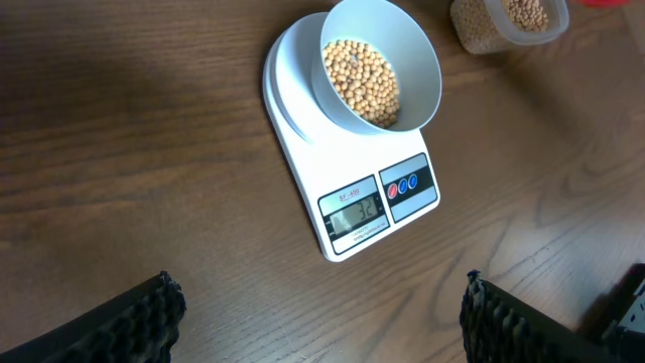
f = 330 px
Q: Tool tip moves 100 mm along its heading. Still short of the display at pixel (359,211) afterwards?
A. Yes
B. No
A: A.
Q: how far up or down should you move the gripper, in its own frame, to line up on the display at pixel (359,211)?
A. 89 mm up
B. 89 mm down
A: B.
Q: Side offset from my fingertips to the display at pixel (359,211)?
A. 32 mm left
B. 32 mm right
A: B.
